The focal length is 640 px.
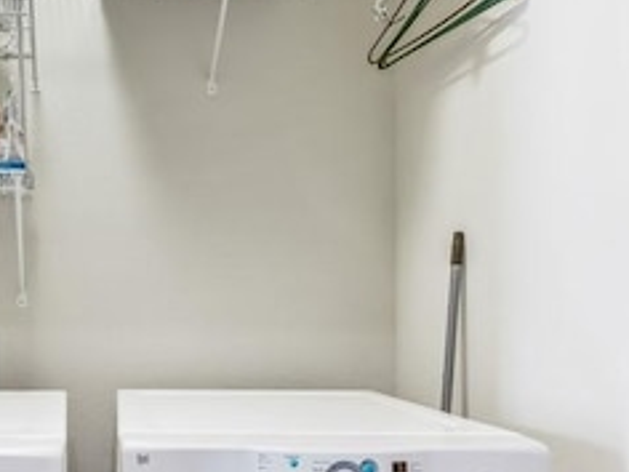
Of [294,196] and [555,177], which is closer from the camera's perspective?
[555,177]

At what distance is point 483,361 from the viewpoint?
1.53m

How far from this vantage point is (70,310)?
63.3 inches

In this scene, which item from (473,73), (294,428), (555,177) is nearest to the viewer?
(294,428)

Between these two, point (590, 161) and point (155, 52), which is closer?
point (590, 161)

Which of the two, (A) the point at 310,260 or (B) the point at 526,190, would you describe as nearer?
(B) the point at 526,190

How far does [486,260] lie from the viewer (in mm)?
1551

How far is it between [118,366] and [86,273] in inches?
10.6

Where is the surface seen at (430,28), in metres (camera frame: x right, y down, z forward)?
(0.23, -0.48, 1.77)

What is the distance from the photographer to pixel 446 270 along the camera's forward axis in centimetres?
169

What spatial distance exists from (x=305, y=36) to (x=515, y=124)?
0.68m

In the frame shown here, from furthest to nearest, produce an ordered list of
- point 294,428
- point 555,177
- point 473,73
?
1. point 473,73
2. point 555,177
3. point 294,428

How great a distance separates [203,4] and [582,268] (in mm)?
1142

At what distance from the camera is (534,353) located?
1.39 metres

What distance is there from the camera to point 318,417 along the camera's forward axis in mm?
1264

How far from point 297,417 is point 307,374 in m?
0.57

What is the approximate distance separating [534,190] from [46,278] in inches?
43.9

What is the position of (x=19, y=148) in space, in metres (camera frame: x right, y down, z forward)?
(-0.69, -0.22, 1.41)

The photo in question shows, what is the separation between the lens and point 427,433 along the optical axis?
44.7 inches

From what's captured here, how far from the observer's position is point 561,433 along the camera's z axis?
4.31 ft

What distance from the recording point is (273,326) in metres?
1.80

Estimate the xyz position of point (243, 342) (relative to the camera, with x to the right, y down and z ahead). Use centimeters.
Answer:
(-20, 29, 177)

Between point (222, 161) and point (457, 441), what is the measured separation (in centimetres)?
102
